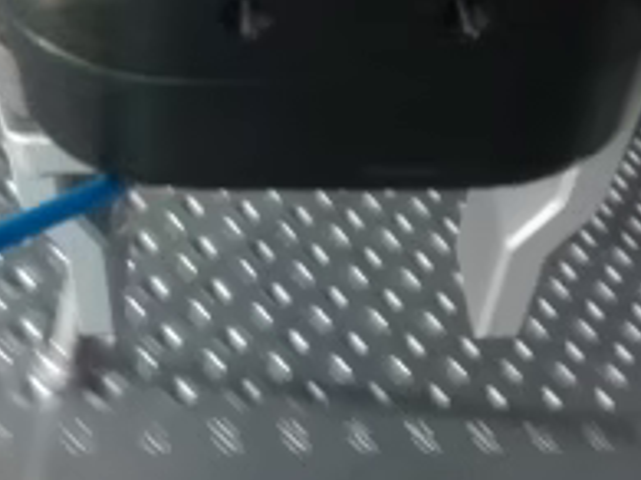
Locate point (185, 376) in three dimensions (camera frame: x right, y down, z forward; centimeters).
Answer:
(-3.7, 3.8, 27.3)

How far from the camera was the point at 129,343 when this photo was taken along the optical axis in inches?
10.81

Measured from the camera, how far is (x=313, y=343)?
301mm

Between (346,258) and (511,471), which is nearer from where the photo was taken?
(511,471)

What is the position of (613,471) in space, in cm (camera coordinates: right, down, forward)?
(8.6, 6.8, 30.4)

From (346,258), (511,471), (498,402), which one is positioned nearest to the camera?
(511,471)

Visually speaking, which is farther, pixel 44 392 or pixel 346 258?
pixel 346 258

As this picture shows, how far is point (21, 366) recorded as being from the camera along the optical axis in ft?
0.837

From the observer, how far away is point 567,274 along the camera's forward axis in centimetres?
37.6

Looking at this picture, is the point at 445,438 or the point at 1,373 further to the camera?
the point at 445,438

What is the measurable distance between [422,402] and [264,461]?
0.194ft

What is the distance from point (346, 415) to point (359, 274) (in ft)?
0.213

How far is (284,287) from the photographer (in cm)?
31.5

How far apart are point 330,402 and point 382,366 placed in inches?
1.02

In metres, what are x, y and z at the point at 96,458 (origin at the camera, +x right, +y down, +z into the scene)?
(-0.055, 0.054, 0.242)

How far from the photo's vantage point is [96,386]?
10.20 inches

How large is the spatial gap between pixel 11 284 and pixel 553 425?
0.548 ft

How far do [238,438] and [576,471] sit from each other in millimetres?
103

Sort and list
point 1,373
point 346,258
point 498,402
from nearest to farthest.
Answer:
point 1,373 → point 498,402 → point 346,258

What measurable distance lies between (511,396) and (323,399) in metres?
0.064

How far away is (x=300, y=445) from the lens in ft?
0.882

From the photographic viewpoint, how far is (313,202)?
35.6cm

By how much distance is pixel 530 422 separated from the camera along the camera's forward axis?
0.307 meters
